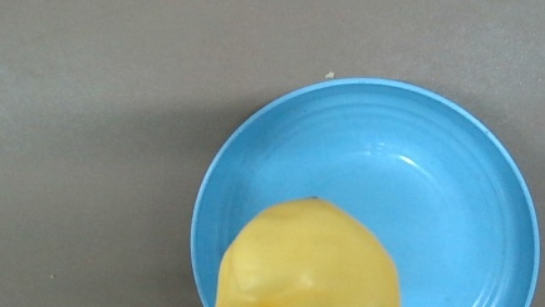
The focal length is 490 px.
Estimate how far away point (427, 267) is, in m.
0.290
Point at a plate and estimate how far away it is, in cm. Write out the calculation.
Location: (377, 146)
Edge pixels: (207, 171), (537, 263)
Size in pixels = √((537 − 207)² + (263 − 171)²) = 343 px
Actual size ≈ 19.0 cm
Distance = focal length × actual size ÷ size in pixels = 490 × 19.0 ÷ 343 = 27.1 cm
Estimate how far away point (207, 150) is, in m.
0.300
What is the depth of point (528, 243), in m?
0.267
